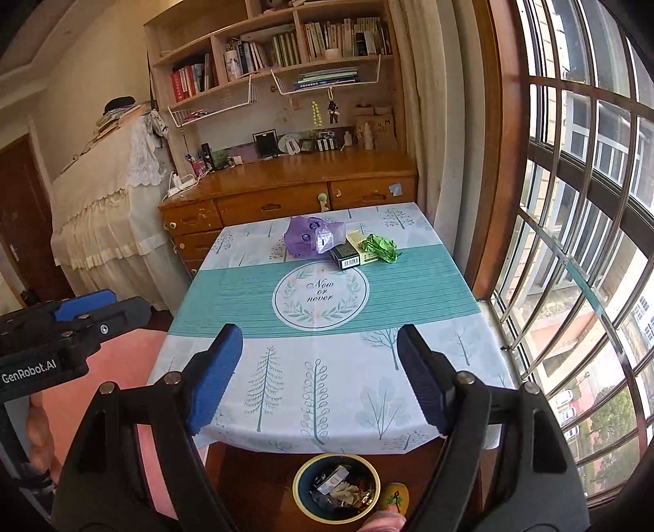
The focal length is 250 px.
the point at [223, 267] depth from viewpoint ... 68.3 centimeters
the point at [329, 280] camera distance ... 57.2 centimeters
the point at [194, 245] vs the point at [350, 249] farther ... The point at [194, 245]
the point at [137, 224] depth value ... 106.3 centimeters
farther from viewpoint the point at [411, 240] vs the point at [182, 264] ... The point at [182, 264]
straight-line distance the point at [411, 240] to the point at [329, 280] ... 25.4 centimeters
